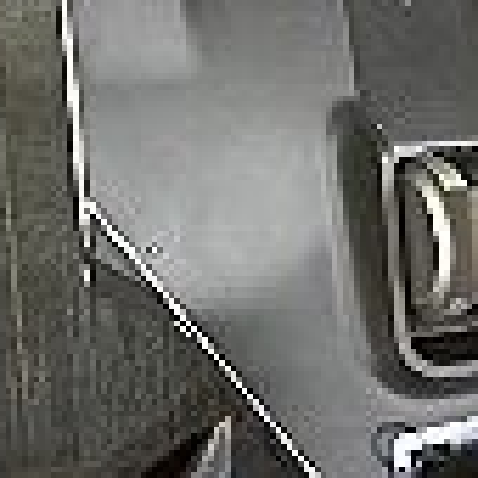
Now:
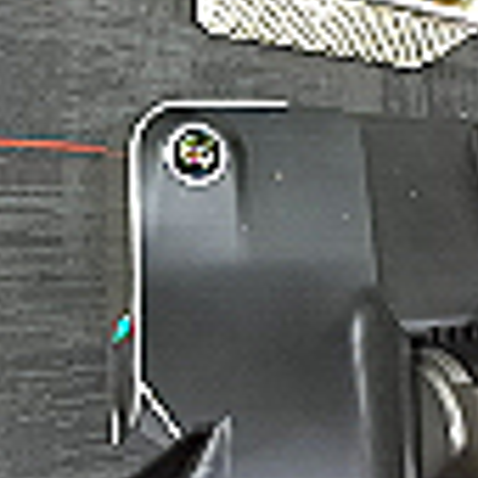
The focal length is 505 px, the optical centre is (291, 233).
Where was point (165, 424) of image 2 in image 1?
[118, 243]
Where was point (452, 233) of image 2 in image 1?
[452, 46]
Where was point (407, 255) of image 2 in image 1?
[398, 71]
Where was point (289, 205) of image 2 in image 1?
[248, 5]
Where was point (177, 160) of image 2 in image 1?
out of view
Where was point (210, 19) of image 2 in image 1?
out of view
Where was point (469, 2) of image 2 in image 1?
out of view
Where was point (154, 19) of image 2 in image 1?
out of view
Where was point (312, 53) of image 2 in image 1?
out of view
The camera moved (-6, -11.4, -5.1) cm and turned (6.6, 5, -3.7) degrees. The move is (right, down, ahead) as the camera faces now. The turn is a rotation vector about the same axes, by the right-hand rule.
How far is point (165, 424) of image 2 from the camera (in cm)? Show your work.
Match in image 1: (118, 243)
Lens distortion: small
Corrected for the turn = (118, 243) rotated by (-6.6, -5, 3.7) degrees = (63, 290)
Parallax in y = 290 − 424 = -134 px
Pixels from centre = 290 − 233 = 57 px
Depth = (focal length × move down − pixels from centre × move ahead) ÷ parallax = (505 × (-11.4) − 57 × (-5.1)) ÷ (-134) = (-5757 − (-290.7)) ÷ (-134) = -5466.3 ÷ (-134) = 40.8 cm
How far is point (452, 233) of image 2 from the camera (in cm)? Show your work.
Match in image 1: (452, 46)
Lens distortion: small
Corrected for the turn = (452, 46) rotated by (-6.6, -5, 3.7) degrees = (409, 122)
Parallax in y = 122 − 233 = -111 px
Pixels from centre = 122 − 233 = -111 px
Depth = (focal length × move down − pixels from centre × move ahead) ÷ parallax = (505 × (-11.4) − (-111) × (-5.1)) ÷ (-111) = (-5757 − 566.1) ÷ (-111) = -6323.1 ÷ (-111) = 57.0 cm
